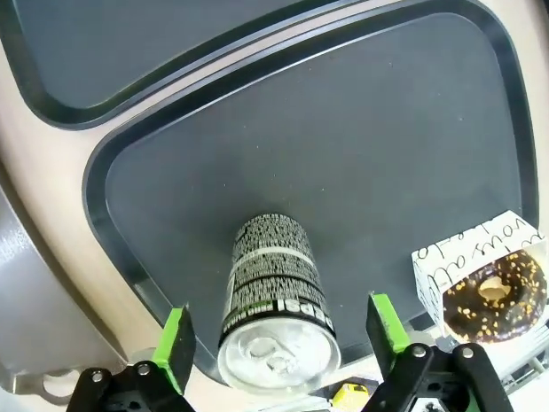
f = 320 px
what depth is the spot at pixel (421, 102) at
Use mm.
198 mm, roughly.
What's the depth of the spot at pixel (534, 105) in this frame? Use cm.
About 19.9 cm.
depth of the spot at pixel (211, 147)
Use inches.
Depth: 8.0 in.
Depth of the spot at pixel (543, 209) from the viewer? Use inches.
I'd estimate 9.3 in.
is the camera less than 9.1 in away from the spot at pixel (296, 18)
yep
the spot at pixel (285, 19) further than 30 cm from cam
nope
